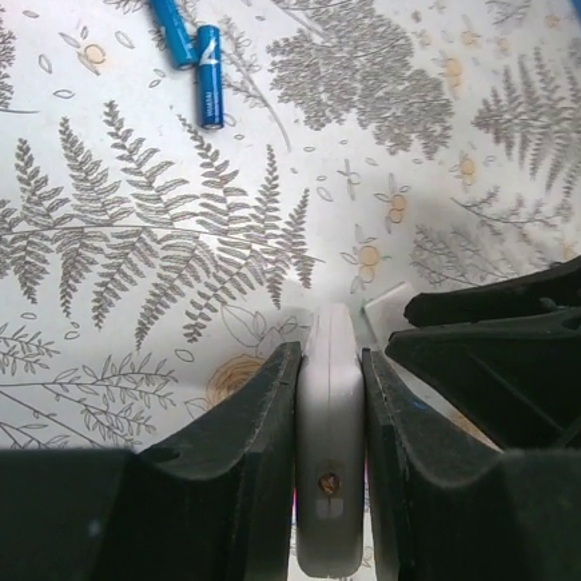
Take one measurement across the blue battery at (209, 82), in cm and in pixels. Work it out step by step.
Real span ≈ 4.4 cm
Edges: (208, 25), (211, 128)
Span in the image = √((211 - 208)² + (128 - 25)²) = 103 px
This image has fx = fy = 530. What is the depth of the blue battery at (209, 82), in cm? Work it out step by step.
Depth = focal length × real span / span in the image = 530 × 4.4 / 103 = 22.6 cm
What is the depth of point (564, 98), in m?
0.372
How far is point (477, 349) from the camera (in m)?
0.216
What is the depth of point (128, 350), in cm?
21.8
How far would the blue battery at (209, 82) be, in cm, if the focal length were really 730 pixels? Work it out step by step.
Depth = focal length × real span / span in the image = 730 × 4.4 / 103 = 31.2 cm
